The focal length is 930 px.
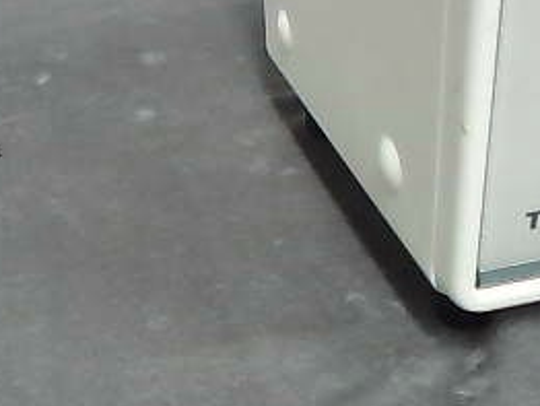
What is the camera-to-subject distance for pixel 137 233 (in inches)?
15.05

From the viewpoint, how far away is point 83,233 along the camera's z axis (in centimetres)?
38.4

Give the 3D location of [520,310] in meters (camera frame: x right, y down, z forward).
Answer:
(0.083, 0.036, 0.329)

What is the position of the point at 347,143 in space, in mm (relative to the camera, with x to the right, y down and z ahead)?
(28, -22, 352)

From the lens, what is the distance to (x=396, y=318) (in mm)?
329

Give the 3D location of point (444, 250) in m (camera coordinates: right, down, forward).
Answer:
(0.051, 0.014, 0.284)

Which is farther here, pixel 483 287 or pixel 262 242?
pixel 262 242

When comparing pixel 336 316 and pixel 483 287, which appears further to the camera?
pixel 336 316

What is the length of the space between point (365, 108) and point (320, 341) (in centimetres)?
8.0

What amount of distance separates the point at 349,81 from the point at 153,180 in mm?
121

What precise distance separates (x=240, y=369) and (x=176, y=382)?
2.2 centimetres

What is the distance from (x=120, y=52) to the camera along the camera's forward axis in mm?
550

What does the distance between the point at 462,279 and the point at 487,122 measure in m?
0.05

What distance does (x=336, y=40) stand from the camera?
34.1cm

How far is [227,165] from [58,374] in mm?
149

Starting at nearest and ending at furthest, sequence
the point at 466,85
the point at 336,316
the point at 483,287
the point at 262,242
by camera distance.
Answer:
the point at 466,85, the point at 483,287, the point at 336,316, the point at 262,242

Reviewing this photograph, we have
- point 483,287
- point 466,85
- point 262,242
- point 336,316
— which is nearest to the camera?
point 466,85

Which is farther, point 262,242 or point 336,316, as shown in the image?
point 262,242

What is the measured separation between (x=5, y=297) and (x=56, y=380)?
0.181 ft

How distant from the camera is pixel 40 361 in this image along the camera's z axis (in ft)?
1.04

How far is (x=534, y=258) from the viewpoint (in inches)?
11.31

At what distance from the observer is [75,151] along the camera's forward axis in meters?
0.45

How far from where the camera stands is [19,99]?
502 mm
